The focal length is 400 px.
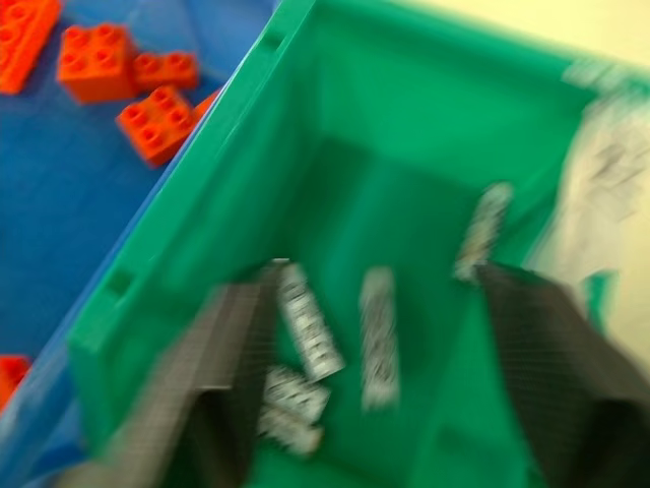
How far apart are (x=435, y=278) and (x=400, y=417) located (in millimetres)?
62

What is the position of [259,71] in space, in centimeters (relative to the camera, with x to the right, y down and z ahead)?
(-1.9, -5.3, 12.4)

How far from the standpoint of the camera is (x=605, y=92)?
12.0 centimetres

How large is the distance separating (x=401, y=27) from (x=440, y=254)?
10.0 cm

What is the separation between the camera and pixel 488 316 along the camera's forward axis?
9.6 centimetres

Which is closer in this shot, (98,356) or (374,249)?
(98,356)

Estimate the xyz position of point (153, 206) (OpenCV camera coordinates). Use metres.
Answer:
(-0.045, -0.010, 0.107)

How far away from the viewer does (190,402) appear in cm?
5.7

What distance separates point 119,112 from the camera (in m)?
0.21

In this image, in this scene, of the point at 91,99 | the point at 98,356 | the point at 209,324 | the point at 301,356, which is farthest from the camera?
the point at 91,99

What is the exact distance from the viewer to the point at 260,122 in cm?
13.2

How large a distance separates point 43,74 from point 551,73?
0.817 feet

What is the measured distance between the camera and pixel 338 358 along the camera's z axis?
0.17 m

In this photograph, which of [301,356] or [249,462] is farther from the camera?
[301,356]

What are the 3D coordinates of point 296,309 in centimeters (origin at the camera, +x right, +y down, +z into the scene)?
(-1.1, 2.9, 17.7)

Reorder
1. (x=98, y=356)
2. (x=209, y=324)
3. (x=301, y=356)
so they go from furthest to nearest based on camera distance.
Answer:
(x=301, y=356), (x=98, y=356), (x=209, y=324)

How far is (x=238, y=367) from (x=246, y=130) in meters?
0.08

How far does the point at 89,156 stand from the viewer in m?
0.21

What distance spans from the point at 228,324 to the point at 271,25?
10.5 centimetres

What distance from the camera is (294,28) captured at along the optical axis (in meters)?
0.13

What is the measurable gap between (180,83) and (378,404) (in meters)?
0.19

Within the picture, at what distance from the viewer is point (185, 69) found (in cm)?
21.0
